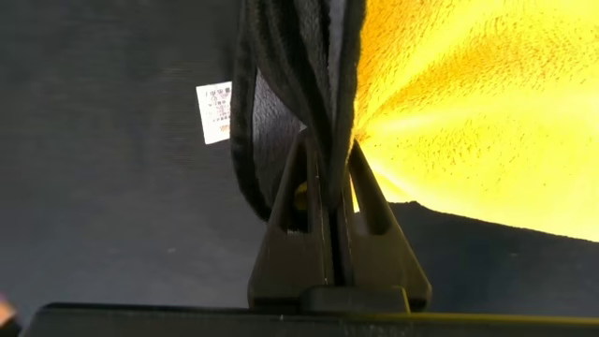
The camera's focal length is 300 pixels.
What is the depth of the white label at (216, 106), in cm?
15.3
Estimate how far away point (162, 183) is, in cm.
17.4
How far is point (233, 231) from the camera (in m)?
0.186
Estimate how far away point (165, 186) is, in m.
0.174
